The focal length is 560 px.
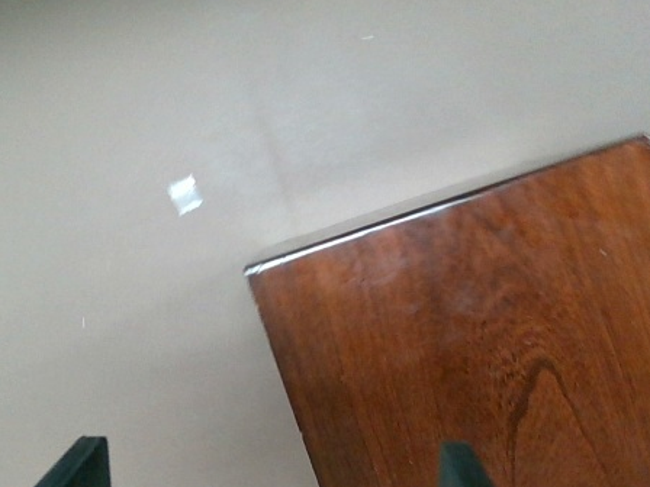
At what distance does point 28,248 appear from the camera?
0.534 metres

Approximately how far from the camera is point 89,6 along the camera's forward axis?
529 millimetres

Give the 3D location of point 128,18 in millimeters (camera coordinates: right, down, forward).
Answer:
(-186, -213, 531)

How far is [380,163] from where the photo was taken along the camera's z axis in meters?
0.549

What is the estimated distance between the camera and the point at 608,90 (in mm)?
557

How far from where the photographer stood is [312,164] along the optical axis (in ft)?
1.791

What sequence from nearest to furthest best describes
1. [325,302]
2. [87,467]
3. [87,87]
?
[87,467] → [325,302] → [87,87]

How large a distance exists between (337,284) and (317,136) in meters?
0.238

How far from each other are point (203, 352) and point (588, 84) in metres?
0.448

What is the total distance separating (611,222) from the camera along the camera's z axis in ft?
1.155

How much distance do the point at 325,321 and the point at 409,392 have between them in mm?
69

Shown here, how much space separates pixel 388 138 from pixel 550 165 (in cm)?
21.9

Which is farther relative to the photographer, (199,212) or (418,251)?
(199,212)

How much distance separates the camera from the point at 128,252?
1.771ft

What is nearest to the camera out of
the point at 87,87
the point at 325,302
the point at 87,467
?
the point at 87,467

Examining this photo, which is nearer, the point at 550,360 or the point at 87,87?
the point at 550,360

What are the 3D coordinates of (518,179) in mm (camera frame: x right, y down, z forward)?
(115, -38, 348)

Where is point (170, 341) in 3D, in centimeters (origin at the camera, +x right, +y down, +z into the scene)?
(-15.4, 9.8, 54.6)

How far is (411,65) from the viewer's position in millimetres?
547

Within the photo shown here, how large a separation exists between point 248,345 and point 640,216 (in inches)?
13.80

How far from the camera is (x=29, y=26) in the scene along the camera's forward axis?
527 millimetres

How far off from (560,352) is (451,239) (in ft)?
0.324

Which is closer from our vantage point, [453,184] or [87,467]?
[87,467]
